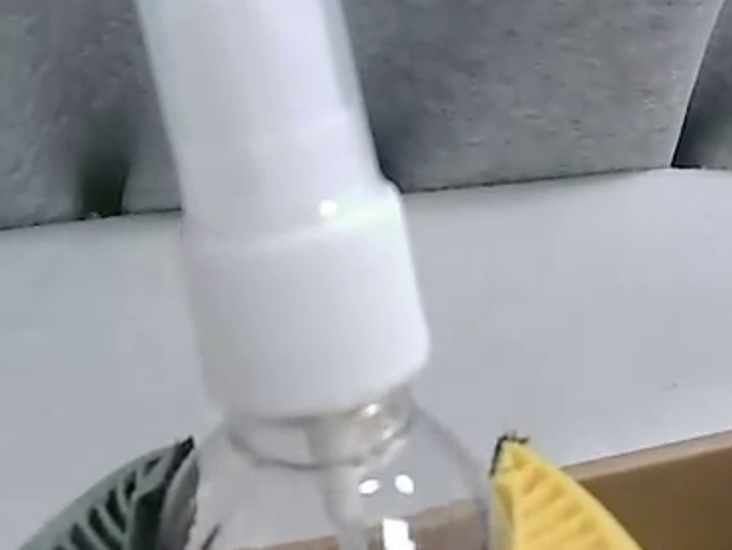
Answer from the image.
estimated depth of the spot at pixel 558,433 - 243 millimetres
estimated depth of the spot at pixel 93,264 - 287 millimetres
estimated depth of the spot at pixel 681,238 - 334 millimetres
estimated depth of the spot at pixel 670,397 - 260 millimetres
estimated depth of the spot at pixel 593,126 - 319 millimetres
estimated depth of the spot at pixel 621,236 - 332 millimetres
